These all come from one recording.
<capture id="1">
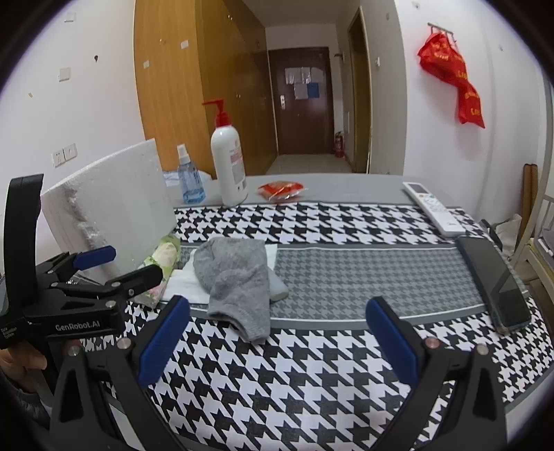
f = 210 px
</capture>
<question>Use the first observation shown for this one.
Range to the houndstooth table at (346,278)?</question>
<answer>21.7 cm.</answer>
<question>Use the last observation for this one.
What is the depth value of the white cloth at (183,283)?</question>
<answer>21.8 cm.</answer>
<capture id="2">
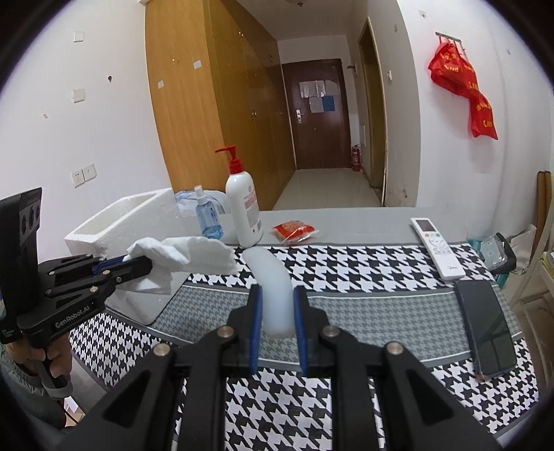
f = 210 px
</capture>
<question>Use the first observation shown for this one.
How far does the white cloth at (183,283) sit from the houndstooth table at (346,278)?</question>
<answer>17.9 cm.</answer>
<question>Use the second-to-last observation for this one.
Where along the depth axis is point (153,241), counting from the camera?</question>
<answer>28.9 cm.</answer>
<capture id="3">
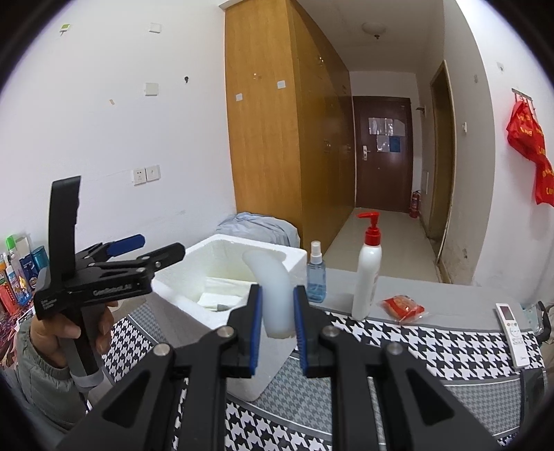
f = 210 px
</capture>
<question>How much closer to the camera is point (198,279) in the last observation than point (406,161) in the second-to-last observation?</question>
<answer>89.7 cm.</answer>
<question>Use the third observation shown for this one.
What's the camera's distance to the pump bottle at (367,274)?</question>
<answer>32.0 cm.</answer>
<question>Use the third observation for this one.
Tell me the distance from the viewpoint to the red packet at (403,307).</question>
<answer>33.4 cm.</answer>
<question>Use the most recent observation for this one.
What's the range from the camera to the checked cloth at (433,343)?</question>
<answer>26.0 cm.</answer>
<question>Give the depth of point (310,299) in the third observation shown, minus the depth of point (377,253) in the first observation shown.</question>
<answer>18.4 cm.</answer>
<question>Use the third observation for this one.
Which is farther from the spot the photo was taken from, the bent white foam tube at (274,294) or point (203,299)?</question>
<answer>Point (203,299).</answer>
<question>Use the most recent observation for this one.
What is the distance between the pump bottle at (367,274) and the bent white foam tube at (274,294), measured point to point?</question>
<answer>25.1 cm.</answer>
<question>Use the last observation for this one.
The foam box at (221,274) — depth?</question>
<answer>36.7 cm.</answer>
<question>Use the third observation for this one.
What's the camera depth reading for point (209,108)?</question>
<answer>128.5 cm.</answer>
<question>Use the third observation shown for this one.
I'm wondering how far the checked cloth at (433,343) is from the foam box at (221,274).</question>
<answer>40.5 cm.</answer>
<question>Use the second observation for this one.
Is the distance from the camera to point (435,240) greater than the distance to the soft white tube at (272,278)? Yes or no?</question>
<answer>Yes.</answer>
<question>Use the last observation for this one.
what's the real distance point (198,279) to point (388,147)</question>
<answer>372.0 cm.</answer>
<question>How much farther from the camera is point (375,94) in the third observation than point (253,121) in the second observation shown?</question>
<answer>94.5 cm.</answer>
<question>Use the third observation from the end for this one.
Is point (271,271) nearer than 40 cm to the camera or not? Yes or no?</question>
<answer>Yes.</answer>
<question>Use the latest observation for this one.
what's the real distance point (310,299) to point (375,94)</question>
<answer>381.2 cm.</answer>
